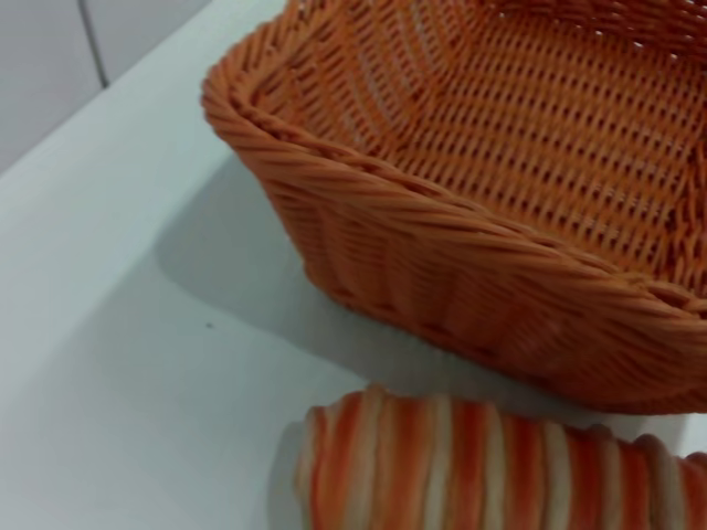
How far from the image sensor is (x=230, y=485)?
0.726 feet

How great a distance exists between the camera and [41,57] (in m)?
0.30

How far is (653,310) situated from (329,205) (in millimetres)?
88

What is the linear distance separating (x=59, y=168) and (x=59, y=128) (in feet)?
0.09

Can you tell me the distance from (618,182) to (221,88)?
18.8 cm

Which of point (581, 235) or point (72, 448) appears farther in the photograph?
point (581, 235)

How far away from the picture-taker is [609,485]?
0.19m

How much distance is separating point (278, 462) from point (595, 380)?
0.10m

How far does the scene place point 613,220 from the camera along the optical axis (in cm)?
28.7

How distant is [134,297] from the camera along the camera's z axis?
265 millimetres

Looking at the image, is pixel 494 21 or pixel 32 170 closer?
pixel 32 170

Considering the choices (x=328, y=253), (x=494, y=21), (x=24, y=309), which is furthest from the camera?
(x=494, y=21)

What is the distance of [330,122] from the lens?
265 millimetres

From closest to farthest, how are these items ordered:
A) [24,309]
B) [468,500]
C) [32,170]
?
[468,500], [24,309], [32,170]

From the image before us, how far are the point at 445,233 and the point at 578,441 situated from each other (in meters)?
0.08

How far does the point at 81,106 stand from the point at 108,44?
3.3 centimetres

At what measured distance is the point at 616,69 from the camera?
13.67 inches

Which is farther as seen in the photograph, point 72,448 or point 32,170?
point 32,170

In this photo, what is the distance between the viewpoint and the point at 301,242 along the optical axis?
0.23m

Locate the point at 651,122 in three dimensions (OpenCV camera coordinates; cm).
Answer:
(14.5, -7.0, 32.4)

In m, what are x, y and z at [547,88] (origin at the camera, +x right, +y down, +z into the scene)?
(0.100, -0.089, 0.336)

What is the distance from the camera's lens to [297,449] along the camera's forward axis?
230 millimetres

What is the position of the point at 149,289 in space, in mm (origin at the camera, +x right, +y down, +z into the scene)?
(-78, 9, 268)
